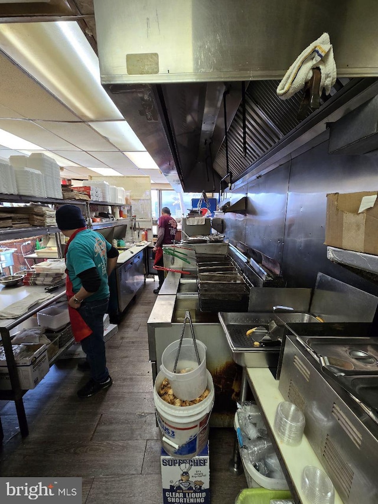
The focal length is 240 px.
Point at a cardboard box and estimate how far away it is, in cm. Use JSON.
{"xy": [186, 478], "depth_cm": 122.8}
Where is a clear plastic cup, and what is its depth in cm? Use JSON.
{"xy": [289, 423], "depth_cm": 83.9}
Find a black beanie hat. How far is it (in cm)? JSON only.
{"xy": [69, 217], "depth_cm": 175.4}
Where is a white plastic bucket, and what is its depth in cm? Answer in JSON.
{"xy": [183, 422], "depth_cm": 112.2}
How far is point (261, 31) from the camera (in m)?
0.87
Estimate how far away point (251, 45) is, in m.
0.88
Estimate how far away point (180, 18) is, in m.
0.87
